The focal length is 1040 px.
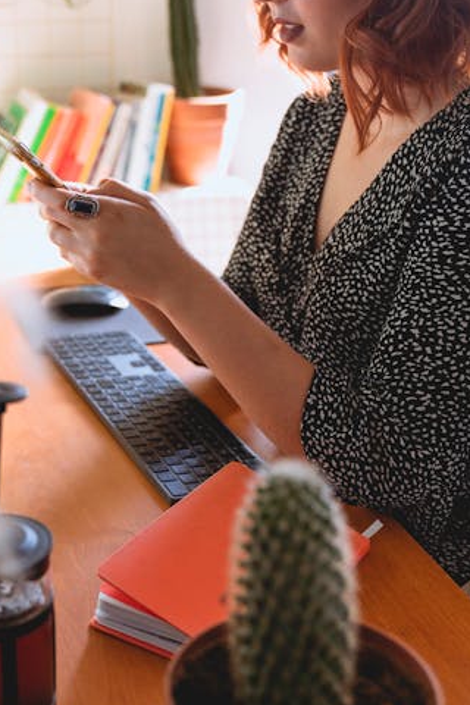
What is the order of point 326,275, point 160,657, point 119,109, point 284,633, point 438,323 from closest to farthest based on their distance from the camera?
point 284,633 → point 160,657 → point 438,323 → point 326,275 → point 119,109

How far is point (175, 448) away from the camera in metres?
1.17

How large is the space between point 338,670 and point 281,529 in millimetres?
76

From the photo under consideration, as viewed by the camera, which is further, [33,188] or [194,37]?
[194,37]

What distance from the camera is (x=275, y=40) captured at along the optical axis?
146 cm

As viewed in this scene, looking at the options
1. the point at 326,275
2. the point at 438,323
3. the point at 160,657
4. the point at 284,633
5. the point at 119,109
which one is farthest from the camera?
the point at 119,109

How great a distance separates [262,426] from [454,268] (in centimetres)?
27

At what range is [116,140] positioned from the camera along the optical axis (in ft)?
8.77

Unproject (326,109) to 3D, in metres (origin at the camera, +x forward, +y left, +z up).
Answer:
(1.53, -0.14, 0.36)

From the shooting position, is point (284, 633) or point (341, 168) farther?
point (341, 168)

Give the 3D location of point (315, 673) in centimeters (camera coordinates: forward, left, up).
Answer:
(49, -4, -15)

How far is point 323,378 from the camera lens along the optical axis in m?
1.14

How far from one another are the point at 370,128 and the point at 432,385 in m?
0.43

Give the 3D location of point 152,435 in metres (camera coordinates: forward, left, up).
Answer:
(1.20, 0.10, -0.09)

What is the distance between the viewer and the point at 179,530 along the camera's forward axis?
0.93 metres

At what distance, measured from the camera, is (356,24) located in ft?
3.95

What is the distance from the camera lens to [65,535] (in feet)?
3.28

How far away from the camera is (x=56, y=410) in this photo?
4.14ft

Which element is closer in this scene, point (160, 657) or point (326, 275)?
point (160, 657)

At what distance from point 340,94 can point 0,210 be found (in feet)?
4.27

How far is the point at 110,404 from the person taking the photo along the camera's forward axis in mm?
1268

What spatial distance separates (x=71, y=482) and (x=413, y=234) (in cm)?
48

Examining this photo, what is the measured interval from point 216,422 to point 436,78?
48 cm
